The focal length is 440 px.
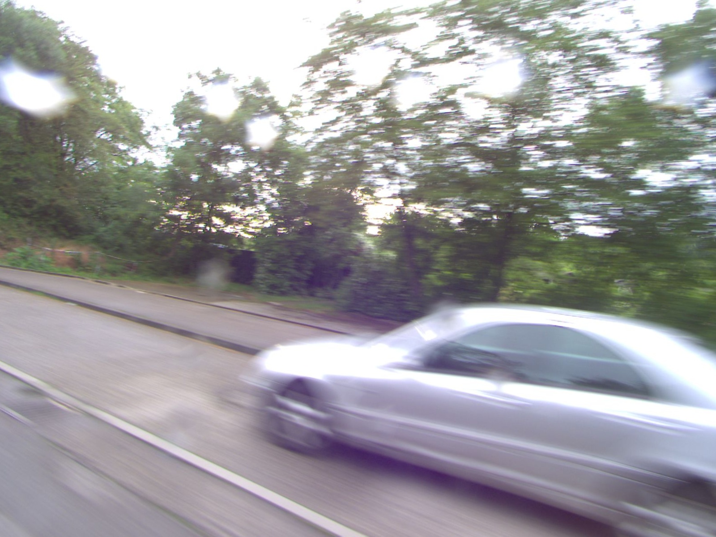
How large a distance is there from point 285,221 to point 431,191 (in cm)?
962

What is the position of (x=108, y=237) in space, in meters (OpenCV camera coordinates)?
(-12.83, -1.51, 22.45)

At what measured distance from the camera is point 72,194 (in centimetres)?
1976

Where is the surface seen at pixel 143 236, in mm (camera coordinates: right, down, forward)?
(-11456, -1639, 23371)

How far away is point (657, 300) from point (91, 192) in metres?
24.3

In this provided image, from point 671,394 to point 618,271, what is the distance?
48.3ft

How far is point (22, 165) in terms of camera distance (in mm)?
19318

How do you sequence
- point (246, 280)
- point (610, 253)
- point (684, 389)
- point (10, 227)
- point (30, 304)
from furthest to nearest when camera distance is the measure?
point (246, 280) > point (10, 227) > point (610, 253) > point (30, 304) > point (684, 389)

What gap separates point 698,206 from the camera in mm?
13326

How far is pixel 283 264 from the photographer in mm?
20605

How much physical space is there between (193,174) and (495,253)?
12071mm

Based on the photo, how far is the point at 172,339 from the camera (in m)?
7.54

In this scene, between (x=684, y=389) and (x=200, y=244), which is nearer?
(x=684, y=389)

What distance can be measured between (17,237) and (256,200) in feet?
35.0

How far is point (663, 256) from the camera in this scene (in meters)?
12.5

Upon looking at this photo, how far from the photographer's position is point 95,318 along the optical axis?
8648mm

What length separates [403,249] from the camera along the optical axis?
18.4 metres

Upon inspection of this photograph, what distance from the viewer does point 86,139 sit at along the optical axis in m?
21.2

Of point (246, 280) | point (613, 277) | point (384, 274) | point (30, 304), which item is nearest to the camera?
point (30, 304)

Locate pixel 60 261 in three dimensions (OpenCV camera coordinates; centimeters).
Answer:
(-1312, -30, 1921)

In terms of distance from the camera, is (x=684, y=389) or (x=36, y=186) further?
(x=36, y=186)

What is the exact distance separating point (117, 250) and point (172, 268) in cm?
318

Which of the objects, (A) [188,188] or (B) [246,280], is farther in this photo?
(B) [246,280]
